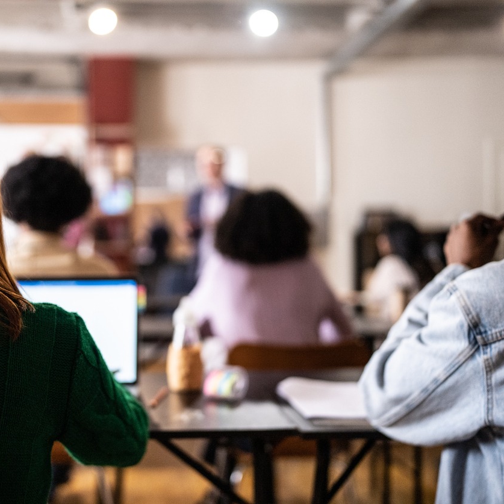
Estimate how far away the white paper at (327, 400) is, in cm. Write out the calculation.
Edges: (276, 392), (363, 400)
Physical size: about 22.3 cm
Size in the image = sqrt((363 - 276)^2 + (400 - 392)^2) = 87 px
Focal length: about 650 px
Distance from the camera = focal length * physical size / size in the image = 650 * 22.3 / 87 = 166.6 cm
